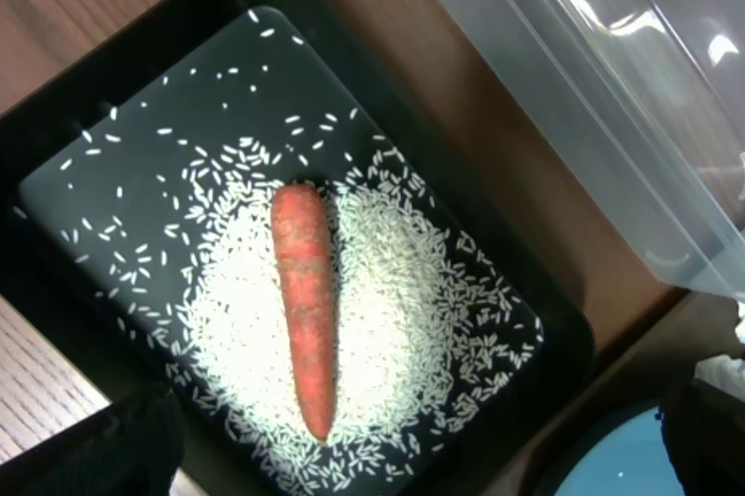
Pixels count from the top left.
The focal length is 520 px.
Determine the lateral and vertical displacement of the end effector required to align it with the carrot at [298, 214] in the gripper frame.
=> Shift 58 mm to the left and 35 mm down.
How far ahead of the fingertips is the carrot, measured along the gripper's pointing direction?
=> 158 mm.
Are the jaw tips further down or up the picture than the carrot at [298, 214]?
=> In the picture, the jaw tips appear further down.
